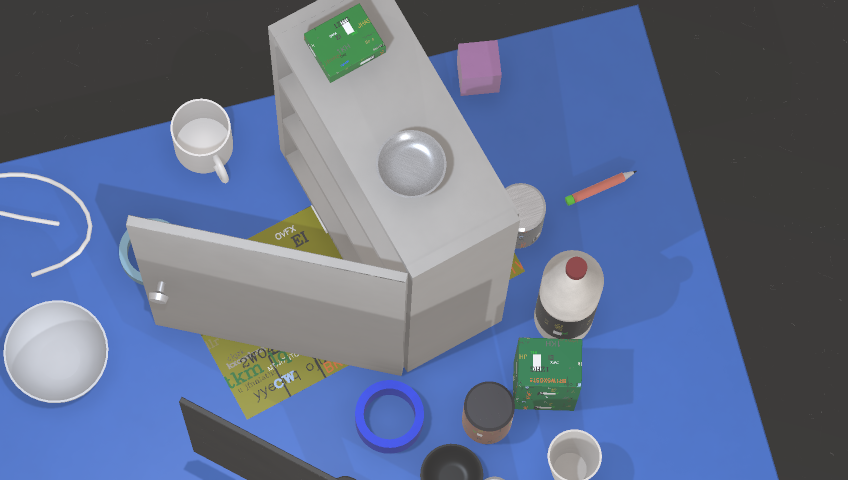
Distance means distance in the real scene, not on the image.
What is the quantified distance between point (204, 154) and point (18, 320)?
36.7 centimetres

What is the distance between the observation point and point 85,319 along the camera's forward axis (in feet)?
15.343

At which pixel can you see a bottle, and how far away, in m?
(568, 295), 4.468 m

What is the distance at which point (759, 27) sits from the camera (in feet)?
18.184

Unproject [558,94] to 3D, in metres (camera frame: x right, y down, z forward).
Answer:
(0.205, -0.221, 4.811)

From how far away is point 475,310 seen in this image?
454.3 cm

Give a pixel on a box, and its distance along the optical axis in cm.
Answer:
(344, 43), 416.8 cm

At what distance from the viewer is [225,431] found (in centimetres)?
423.9

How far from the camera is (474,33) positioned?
5.531 meters

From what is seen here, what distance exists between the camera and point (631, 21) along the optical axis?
190.63 inches

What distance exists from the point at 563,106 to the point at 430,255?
29.25 inches

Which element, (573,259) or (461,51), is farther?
(461,51)

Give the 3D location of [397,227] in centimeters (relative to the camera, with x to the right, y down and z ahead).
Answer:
(-3.5, -1.6, 413.7)

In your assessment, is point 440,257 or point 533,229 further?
point 533,229

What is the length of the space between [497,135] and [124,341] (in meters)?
0.644

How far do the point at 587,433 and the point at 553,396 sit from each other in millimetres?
74

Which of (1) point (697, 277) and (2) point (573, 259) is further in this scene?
(1) point (697, 277)

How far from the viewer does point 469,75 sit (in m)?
4.724

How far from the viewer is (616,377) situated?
4.705 m
